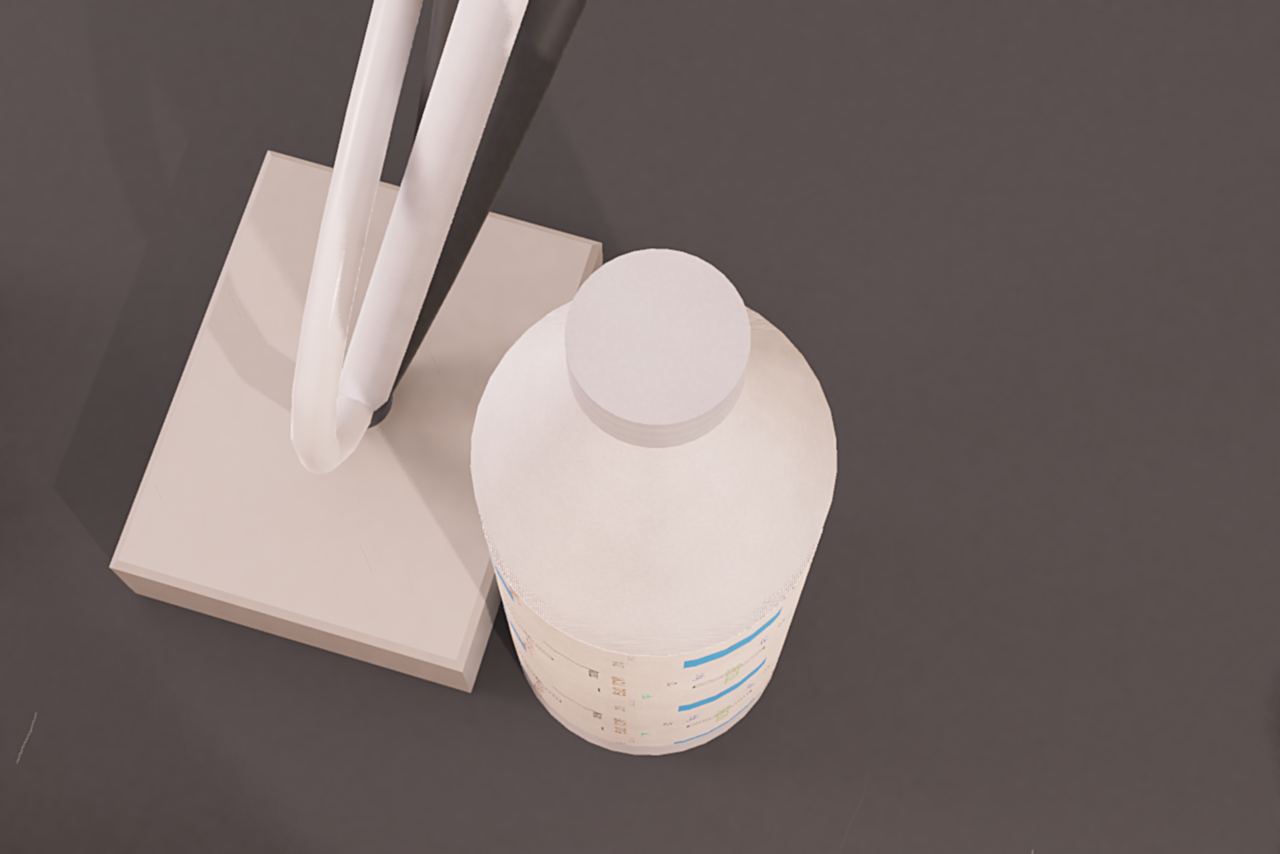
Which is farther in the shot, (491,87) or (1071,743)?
(1071,743)

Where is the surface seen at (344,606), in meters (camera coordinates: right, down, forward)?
(-0.072, 0.044, 0.519)

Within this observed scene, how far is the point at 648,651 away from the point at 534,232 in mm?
168

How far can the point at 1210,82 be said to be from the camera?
23.53 inches

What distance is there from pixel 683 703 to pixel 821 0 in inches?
9.06

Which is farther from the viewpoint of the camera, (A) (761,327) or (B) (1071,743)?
(B) (1071,743)

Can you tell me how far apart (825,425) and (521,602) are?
72mm

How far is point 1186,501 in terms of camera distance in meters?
0.56

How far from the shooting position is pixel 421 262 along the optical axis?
48.1cm

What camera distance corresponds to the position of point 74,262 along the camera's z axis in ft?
1.91

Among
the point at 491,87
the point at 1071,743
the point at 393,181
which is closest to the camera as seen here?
the point at 491,87

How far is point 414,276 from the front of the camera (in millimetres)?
484

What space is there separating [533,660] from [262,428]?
10.0cm

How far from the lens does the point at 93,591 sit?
55.3cm

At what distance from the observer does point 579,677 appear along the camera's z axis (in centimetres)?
45.6

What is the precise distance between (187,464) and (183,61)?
0.13 meters

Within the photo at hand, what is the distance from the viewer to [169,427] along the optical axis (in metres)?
0.53

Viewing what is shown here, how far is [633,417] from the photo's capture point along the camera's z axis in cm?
33.7

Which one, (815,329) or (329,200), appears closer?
(329,200)

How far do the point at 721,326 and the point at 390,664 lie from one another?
0.738 feet

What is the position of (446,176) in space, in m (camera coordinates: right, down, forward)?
(-0.042, -0.054, 0.459)

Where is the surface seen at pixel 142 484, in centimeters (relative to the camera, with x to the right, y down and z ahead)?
(-12.4, 1.4, 52.9)

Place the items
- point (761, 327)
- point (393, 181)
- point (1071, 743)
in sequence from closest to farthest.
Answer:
1. point (761, 327)
2. point (1071, 743)
3. point (393, 181)
